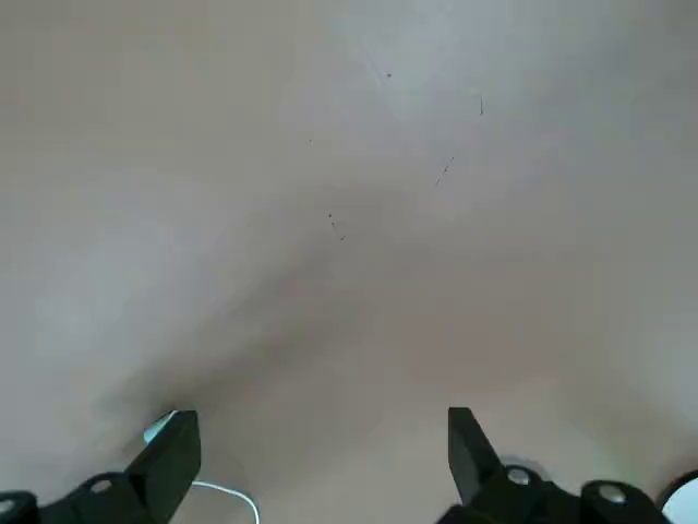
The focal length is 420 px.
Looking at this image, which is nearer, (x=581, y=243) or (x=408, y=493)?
(x=581, y=243)

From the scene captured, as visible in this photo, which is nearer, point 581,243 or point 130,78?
point 130,78

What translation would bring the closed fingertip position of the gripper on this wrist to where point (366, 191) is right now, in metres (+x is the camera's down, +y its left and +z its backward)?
(-0.132, -0.026, -0.299)

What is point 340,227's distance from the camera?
46.7cm

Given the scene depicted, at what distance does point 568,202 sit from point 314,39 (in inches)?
12.35

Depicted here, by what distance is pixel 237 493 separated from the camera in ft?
1.897

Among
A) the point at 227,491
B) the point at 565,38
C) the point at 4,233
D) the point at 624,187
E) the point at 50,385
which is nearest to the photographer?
the point at 565,38

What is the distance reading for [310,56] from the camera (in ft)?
1.367

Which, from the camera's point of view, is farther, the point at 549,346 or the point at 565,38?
the point at 549,346

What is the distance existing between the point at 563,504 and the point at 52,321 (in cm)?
58.1

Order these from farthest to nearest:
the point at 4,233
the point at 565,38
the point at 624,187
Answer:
the point at 4,233, the point at 624,187, the point at 565,38

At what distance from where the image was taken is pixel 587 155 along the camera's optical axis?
0.438m

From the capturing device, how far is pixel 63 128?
0.442 meters

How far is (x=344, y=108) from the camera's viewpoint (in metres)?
0.430

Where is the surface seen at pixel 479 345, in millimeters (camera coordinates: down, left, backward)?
(98, -154, -505)

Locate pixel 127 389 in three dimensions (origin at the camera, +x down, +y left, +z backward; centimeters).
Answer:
(16.0, 28.5, -53.4)

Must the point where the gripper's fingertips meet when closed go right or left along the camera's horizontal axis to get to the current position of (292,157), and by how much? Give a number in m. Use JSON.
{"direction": "left", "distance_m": 0.052}

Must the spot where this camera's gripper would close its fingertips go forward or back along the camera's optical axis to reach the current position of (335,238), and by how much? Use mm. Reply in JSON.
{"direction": "forward", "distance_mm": 315}

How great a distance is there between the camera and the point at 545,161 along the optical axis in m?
0.441

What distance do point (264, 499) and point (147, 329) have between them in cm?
28.7

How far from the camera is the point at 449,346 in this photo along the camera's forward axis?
50.6 cm

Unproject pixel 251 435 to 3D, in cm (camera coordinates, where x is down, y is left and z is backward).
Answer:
(22.4, 13.0, -55.0)

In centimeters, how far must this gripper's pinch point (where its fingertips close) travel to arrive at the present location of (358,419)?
41.1

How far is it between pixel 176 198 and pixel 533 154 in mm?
386

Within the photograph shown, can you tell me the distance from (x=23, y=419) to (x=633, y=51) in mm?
828

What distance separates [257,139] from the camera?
0.441 metres
